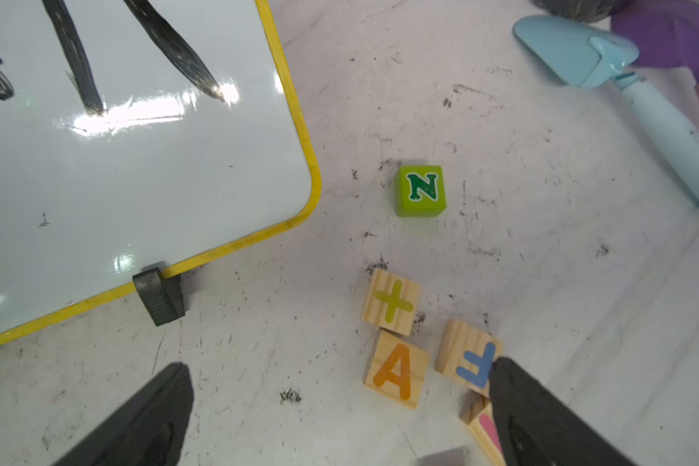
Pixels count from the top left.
- If you compare how far the block seen at (397, 369) and the whiteboard seen at (43, 198) are from the gripper's fingertips, which one is farther?
= whiteboard
- In this wrist-camera shot, is the block seen at (397, 369) to the right or the left of the purple trowel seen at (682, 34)?
= left
- The whiteboard seen at (43, 198) stays put while the purple trowel is moved to it. Is that move closer to the camera or farther from the camera?
= closer
- When the whiteboard seen at (43, 198) is moved to the purple trowel, is the motion up or down in the image?
= up
